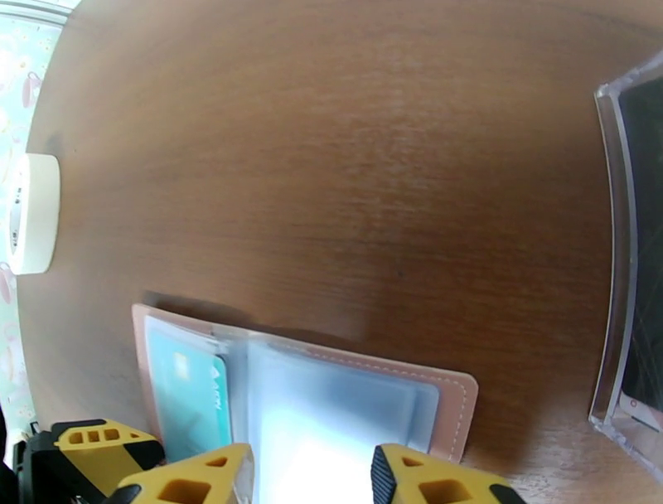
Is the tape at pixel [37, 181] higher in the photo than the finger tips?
Yes.
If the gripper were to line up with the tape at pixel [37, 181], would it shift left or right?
Left, I think.
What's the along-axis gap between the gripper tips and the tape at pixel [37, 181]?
About 0.156 metres along the axis.
